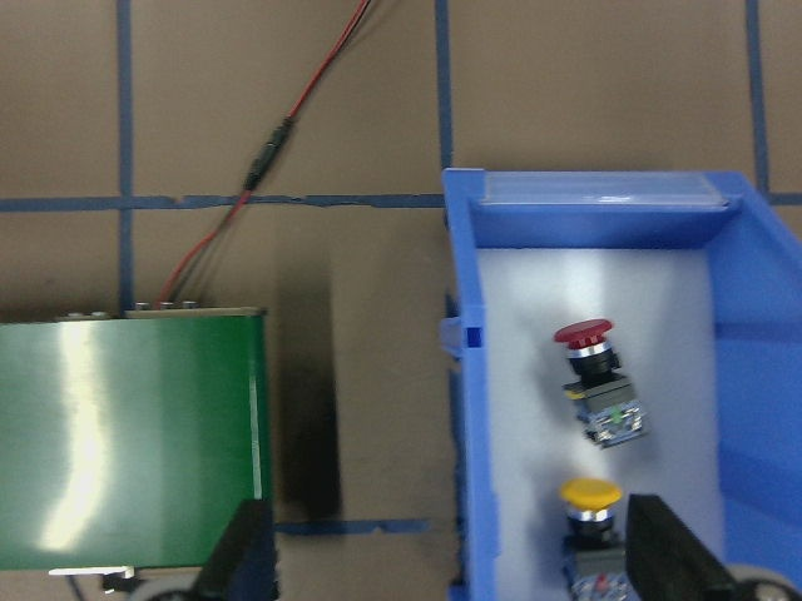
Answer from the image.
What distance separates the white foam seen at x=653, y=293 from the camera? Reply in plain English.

Looks like 16.0 in.

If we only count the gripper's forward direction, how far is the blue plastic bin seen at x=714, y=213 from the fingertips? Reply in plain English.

Approx. 8.9 in.

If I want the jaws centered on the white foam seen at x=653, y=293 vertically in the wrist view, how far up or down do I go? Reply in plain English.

Around 1.4 in up, I think.

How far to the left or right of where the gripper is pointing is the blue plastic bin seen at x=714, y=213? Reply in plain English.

Looks like 7.4 in to the right.

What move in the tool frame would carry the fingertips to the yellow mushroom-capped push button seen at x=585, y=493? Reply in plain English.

In the tool frame, the offset from the fingertips to the yellow mushroom-capped push button seen at x=585, y=493 is 4.1 in to the right, 3.6 in down and 8.2 in forward.

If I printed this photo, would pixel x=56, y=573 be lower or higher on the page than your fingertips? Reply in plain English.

Pixel x=56, y=573 is lower in the photo.

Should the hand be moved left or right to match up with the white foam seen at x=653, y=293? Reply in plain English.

Right.

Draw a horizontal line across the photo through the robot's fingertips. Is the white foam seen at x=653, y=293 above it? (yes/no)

Yes.

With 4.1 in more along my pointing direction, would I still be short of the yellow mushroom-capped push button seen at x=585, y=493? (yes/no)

yes

